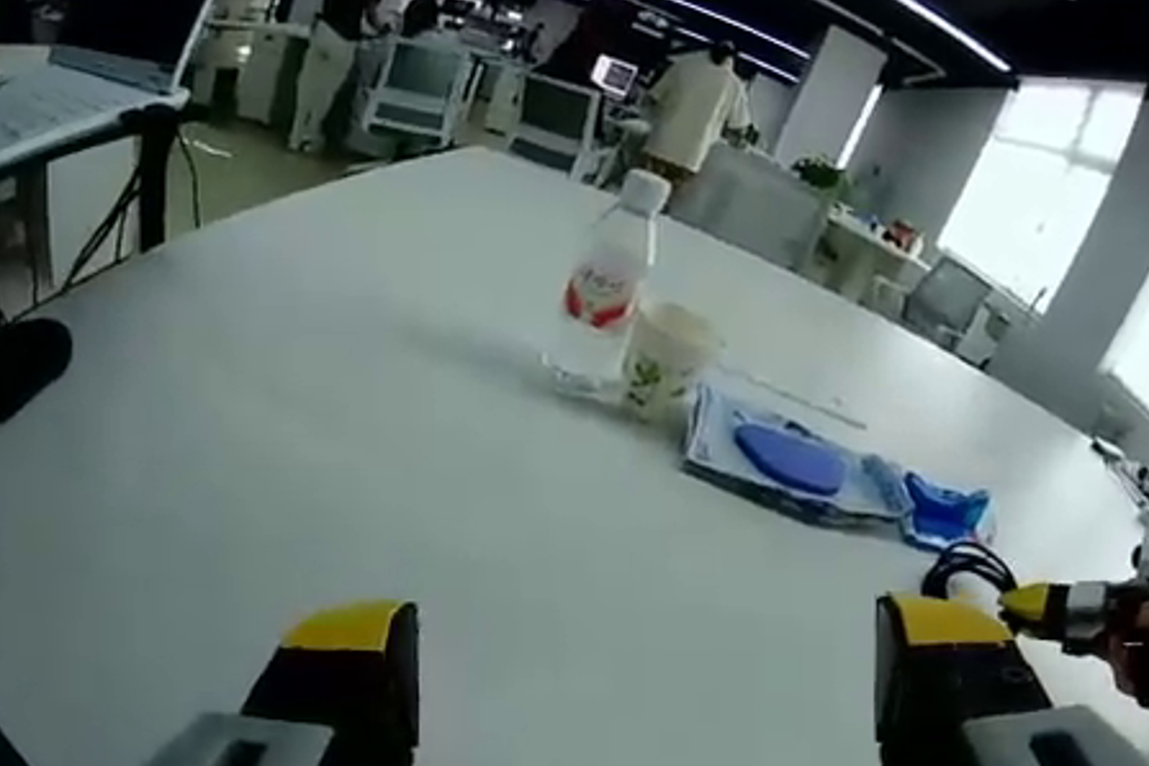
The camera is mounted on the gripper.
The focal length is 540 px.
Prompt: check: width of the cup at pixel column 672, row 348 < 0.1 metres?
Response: Yes

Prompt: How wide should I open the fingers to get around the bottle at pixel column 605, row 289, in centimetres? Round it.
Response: 5 centimetres

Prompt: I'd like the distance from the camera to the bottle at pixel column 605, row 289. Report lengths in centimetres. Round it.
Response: 38 centimetres

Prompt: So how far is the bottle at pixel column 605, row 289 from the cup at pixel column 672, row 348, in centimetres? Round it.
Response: 6 centimetres

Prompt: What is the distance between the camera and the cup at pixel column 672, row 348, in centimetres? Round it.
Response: 39 centimetres

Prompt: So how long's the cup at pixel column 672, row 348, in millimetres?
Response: 92 millimetres

